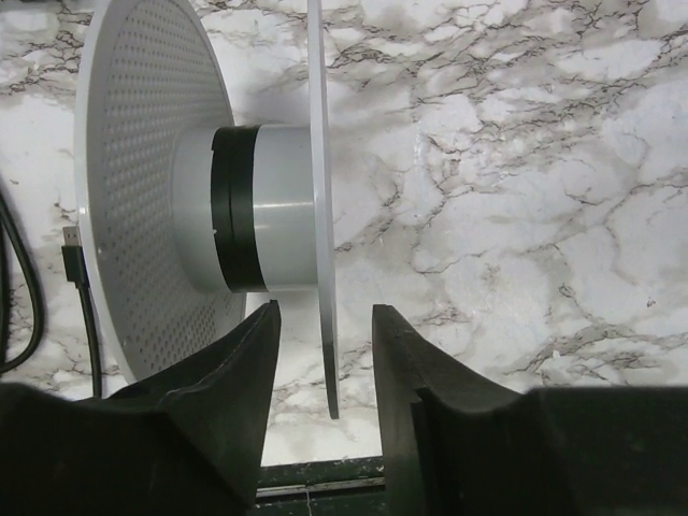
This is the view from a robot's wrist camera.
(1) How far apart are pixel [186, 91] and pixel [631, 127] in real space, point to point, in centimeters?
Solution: Taking depth into account, pixel [186, 91] and pixel [631, 127] are 31.0 cm apart.
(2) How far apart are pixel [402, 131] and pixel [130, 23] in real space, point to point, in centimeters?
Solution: Taking depth into account, pixel [402, 131] and pixel [130, 23] are 20.5 cm apart.
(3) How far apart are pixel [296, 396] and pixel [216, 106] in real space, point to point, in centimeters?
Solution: Taking depth into account, pixel [296, 396] and pixel [216, 106] are 22.0 cm apart.
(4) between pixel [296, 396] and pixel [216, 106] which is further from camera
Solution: Measured from the camera, the farther of pixel [296, 396] and pixel [216, 106] is pixel [296, 396].
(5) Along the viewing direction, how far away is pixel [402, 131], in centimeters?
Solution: The range from the camera to pixel [402, 131] is 30.5 cm.
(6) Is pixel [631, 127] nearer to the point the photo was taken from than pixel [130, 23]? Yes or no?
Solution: no
